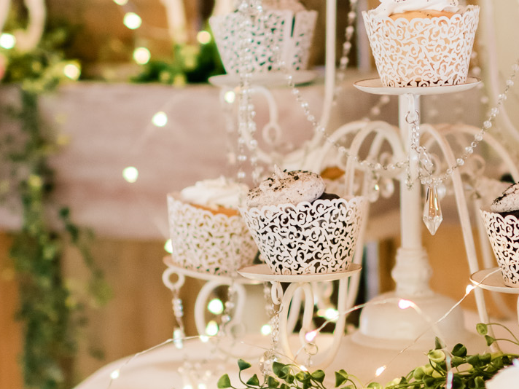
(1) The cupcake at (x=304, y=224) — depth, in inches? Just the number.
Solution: 45.0
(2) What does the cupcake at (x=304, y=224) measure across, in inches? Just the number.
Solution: 2.6
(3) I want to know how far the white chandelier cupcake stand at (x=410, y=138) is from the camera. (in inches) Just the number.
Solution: 46.2
